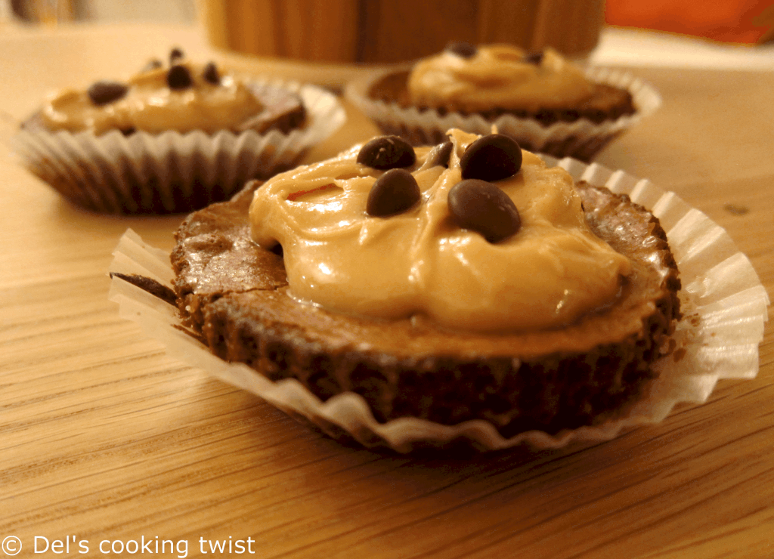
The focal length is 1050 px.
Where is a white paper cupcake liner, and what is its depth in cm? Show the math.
Pixel: (681, 375)
Edges: (124, 315), (765, 315)
Apparent size = 765 - 124 = 641 px
Actual size ≈ 8.5 cm
Distance = focal length · actual size / apparent size = 1050 · 8.5 / 641 = 13.9 cm
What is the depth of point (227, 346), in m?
0.13
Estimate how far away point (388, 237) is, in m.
0.13
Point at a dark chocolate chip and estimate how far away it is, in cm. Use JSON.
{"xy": [484, 209], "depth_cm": 13.1}
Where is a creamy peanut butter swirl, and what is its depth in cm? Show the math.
Pixel: (436, 248)
Edges: (250, 220), (627, 272)
Apparent size = √((627 - 250)² + (272 - 220)²) = 381 px
Actual size ≈ 4.8 cm
Distance = focal length · actual size / apparent size = 1050 · 4.8 / 381 = 13.2 cm
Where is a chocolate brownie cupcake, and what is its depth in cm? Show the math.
Pixel: (435, 285)
Edges: (171, 258), (679, 308)
Apparent size = √((679 - 171)² + (308 - 258)²) = 510 px
Actual size ≈ 6.3 cm
Distance = focal length · actual size / apparent size = 1050 · 6.3 / 510 = 13.0 cm
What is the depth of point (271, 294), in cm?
13.6
